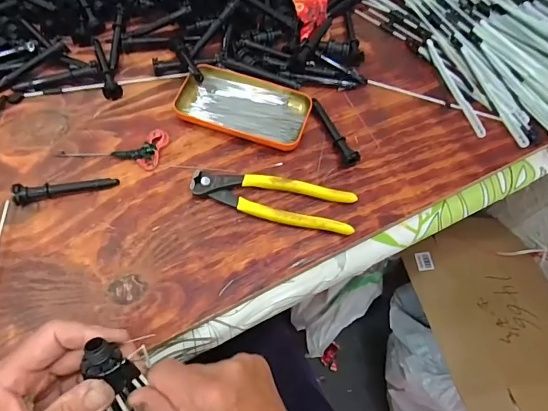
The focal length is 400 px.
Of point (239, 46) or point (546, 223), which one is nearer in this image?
point (239, 46)

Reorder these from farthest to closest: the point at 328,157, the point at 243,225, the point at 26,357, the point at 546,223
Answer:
the point at 546,223
the point at 328,157
the point at 243,225
the point at 26,357

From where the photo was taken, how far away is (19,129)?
0.44 meters

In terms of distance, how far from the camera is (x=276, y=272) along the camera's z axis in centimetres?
38.6

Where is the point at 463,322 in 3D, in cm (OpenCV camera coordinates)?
(36.1, 22.2, 77.1)

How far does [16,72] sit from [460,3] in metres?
0.57

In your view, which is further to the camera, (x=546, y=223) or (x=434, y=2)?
(x=546, y=223)

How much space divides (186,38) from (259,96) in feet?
0.42

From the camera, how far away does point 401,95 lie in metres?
0.50

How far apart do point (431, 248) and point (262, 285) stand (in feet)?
1.97

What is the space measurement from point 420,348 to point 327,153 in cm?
61.6

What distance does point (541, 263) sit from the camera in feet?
3.15

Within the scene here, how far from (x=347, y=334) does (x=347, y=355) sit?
53mm

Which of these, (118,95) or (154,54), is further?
(154,54)

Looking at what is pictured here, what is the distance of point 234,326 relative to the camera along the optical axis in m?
0.38

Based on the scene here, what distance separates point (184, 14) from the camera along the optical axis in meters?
0.50

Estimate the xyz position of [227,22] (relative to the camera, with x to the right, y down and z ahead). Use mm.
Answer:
(-57, -225, 497)

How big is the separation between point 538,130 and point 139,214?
1.531ft

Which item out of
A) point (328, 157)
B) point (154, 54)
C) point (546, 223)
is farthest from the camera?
point (546, 223)

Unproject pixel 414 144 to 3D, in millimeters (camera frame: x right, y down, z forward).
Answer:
(163, -70, 467)

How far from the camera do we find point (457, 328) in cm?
76.3

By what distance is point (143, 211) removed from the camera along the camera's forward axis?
40.3 cm

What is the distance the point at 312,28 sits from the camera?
0.52 meters
